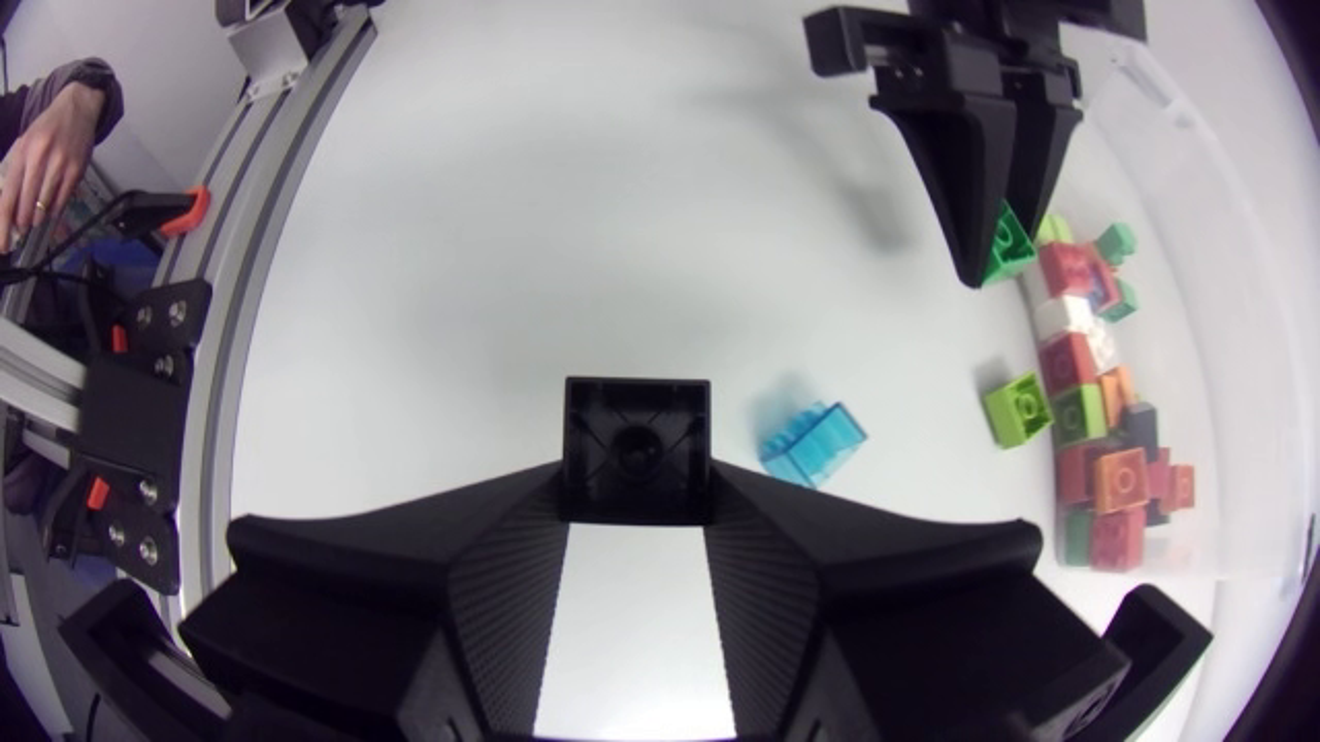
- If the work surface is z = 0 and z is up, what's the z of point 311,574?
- 14.5 cm
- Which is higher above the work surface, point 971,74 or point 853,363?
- Point 971,74
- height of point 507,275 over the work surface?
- 0.0 cm
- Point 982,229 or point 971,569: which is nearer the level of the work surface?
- Point 982,229
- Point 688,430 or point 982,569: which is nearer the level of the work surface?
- Point 688,430
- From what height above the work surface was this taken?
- 19.0 cm
